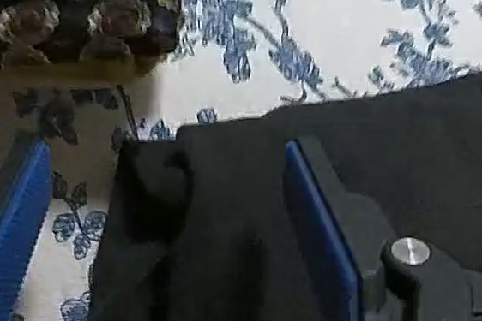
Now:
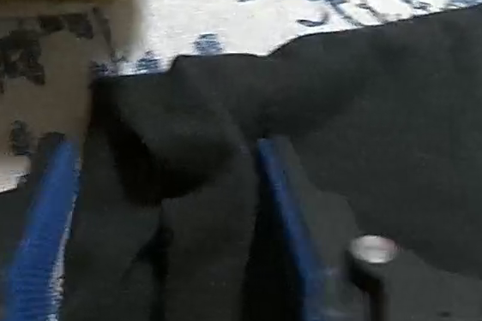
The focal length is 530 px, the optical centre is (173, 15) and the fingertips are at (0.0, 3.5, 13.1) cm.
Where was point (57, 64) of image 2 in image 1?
[87, 128]
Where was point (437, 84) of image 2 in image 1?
[398, 148]
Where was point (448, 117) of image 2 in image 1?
[405, 176]
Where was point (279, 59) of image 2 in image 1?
[272, 122]
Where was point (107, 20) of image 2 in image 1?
[128, 95]
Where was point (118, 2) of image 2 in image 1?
[138, 81]
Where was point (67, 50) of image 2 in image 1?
[95, 118]
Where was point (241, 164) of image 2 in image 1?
[237, 207]
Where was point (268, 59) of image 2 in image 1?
[264, 122]
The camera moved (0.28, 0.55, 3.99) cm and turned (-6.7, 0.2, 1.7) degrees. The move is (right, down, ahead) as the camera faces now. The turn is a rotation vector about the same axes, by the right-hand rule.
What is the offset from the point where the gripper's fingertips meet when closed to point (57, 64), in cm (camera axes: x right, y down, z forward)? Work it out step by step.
In image 1: (87, 128)
Lens distortion: small
Corrected for the turn = (87, 128) rotated by (6.7, -0.2, -1.7) degrees = (89, 67)
Disparity in x = 89 - 57 = 32 px
Pixels from centre = 89 - 173 = -84 px
Depth = (focal length * move right - pixels from centre * move ahead) / disparity = (530 * 0.28 - (-84) * 3.99) / 32 = (148.4 - (-335.16)) / 32 = 483.56 / 32 = 15.1 cm
Right of the camera = (x - centre x) * depth / focal length = (57 - 173) * 15.1 / 530 = -3.3 cm
Down from the camera = (y - centre y) * depth / focal length = (64 - 15) * 15.1 / 530 = 1.4 cm
Offset = (right, down, depth) - fingertips = (-3.3, 1.4, 15.1) - (0.0, 3.5, 13.1) = (-3.3, -2.1, 2.0) cm
Is that point where the fingertips would close? no
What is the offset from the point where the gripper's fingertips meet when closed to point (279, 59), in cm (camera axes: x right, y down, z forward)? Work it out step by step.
In image 1: (272, 122)
Lens distortion: too large to triangulate
Depth by eye ≈ 14.2 cm
Right of the camera = (x - centre x) * depth / focal length = (279 - 173) * 14.2 / 530 = 2.8 cm
Down from the camera = (y - centre y) * depth / focal length = (59 - 15) * 14.2 / 530 = 1.2 cm
Offset = (right, down, depth) - fingertips = (2.8, 1.2, 14.2) - (0.0, 3.5, 13.1) = (2.8, -2.3, 1.1) cm
Is that point where the fingertips would close? no
